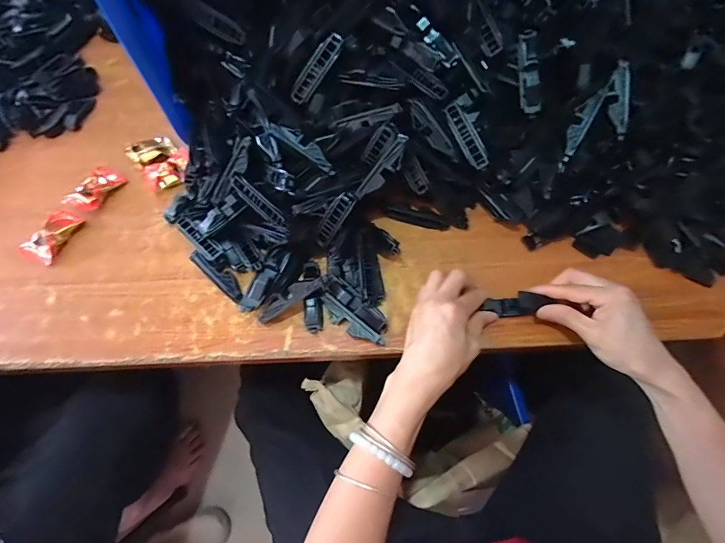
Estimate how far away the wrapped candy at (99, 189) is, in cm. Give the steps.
Opposite edges: (74, 208), (116, 171)
Physical size ≈ 6.8 cm
Size in the image = sqrt((116 - 74)^2 + (208 - 171)^2) = 56 px
Focal length ≈ 370 px
Distance from the camera = focal length * physical size / size in the image = 370 * 6.8 / 56 = 44.9 cm
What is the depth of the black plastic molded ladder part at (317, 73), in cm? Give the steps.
Opposite edges: (339, 34), (294, 101)
Physical size ≈ 8.4 cm
Size in the image = sqrt((339 - 294)^2 + (101 - 34)^2) = 81 px
Distance from the camera = focal length * physical size / size in the image = 370 * 8.4 / 81 = 38.4 cm
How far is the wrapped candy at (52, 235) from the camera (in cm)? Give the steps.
Opposite edges: (70, 211), (32, 258)
Physical size ≈ 6.8 cm
Size in the image = sqrt((70 - 32)^2 + (258 - 211)^2) = 60 px
Distance from the camera = focal length * physical size / size in the image = 370 * 6.8 / 60 = 41.9 cm
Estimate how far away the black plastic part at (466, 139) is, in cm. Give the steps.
Opposite edges: (449, 104), (484, 168)
Physical size ≈ 7.7 cm
Size in the image = sqrt((484 - 449)^2 + (168 - 104)^2) = 73 px
Distance from the camera = focal length * physical size / size in the image = 370 * 7.7 / 73 = 39.0 cm
